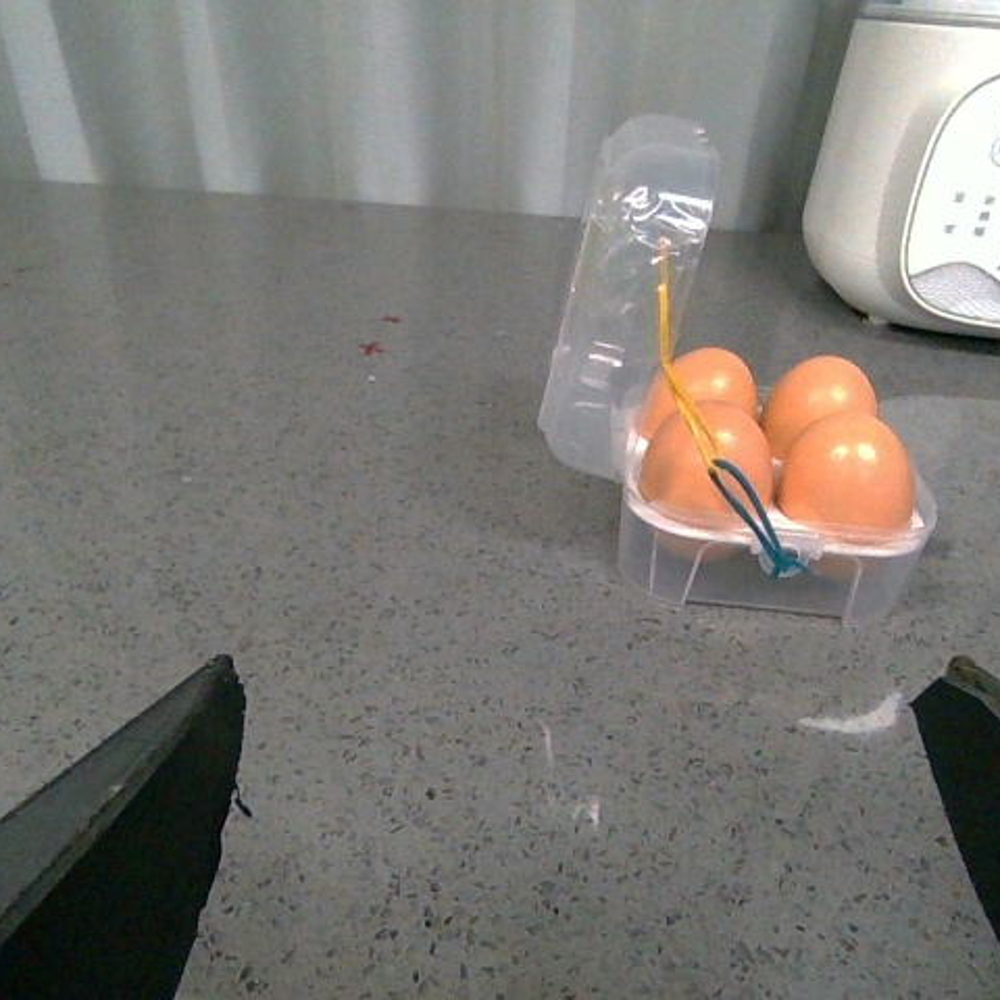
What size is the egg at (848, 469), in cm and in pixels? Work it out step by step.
Real size ≈ 3.8 cm
Endpoints: (783, 466), (914, 473)
Size in the image = √((914 − 783)² + (473 − 466)²) = 131 px
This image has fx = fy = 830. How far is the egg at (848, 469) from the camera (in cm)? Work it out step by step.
Depth = focal length × real size / size in the image = 830 × 3.8 / 131 = 24.1 cm
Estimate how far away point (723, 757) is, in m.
0.22
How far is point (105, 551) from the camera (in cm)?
27.8
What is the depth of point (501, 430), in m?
0.37
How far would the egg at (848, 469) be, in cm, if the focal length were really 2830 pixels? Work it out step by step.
Depth = focal length × real size / size in the image = 2830 × 3.8 / 131 = 82.1 cm
